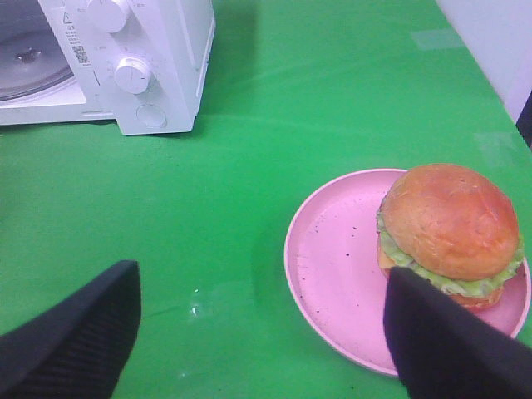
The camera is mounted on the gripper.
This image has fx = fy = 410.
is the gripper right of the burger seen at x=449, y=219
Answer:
No
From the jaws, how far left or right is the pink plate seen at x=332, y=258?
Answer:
Right 7.0 cm
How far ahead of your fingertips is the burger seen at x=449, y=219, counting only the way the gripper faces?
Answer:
About 17.8 cm
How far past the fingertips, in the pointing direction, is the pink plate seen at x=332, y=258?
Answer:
About 24.8 cm
